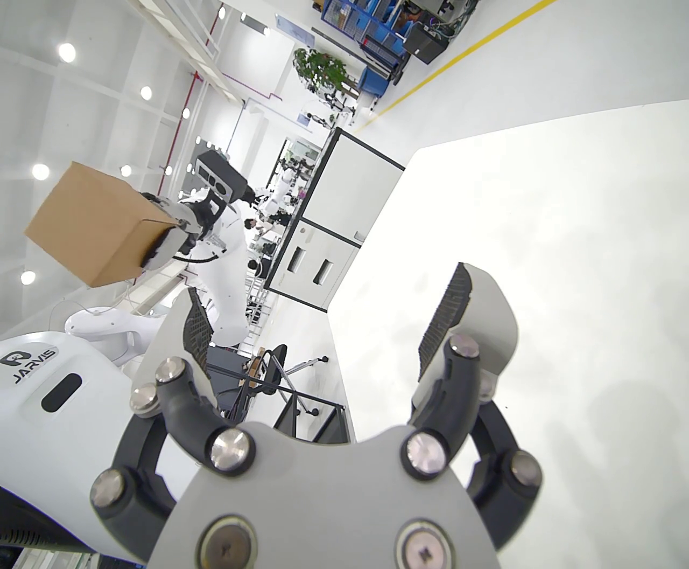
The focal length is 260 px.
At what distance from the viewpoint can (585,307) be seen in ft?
0.734

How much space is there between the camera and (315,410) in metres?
2.160

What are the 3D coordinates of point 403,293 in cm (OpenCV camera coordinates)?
(13.4, 4.4, 52.0)

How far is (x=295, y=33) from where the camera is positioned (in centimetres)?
379.9

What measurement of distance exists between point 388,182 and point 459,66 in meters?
2.093

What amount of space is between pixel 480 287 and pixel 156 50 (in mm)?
5857

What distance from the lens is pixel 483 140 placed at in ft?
1.560

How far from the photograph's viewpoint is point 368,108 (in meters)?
4.361

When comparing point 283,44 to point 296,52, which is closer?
point 296,52

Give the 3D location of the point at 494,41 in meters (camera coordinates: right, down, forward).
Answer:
(1.205, -1.751, 1.816)

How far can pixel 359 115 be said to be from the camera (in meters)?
4.587

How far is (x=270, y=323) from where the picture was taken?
5362 millimetres

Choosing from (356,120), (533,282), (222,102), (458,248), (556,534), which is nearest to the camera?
(556,534)

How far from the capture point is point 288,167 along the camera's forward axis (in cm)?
205.0

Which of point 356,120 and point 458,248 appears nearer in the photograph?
point 458,248

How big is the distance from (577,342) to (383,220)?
1.964ft

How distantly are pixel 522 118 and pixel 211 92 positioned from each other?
6.051 meters

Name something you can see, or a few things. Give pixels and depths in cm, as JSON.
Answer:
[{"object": "white table", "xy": [538, 216], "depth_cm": 30.9}, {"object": "carton", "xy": [93, 226], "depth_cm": 21.9}]
